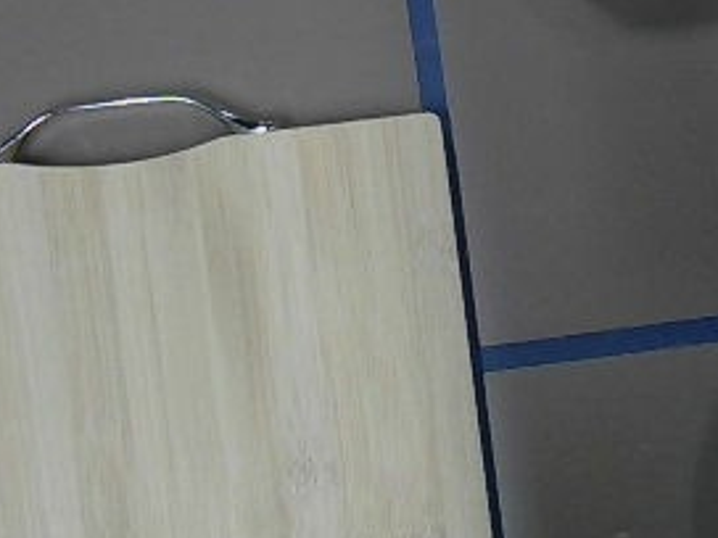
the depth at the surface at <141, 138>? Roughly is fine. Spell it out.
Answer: forty-seven centimetres
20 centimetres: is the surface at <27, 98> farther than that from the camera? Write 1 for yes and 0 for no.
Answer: 1
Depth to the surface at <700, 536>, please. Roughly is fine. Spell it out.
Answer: forty-six centimetres
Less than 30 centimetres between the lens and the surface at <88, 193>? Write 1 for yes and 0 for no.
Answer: 0
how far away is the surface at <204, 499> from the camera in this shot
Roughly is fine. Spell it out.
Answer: forty-six centimetres
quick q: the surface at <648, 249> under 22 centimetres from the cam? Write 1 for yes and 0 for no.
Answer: 0
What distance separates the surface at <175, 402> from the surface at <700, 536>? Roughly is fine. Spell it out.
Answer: twenty-one centimetres
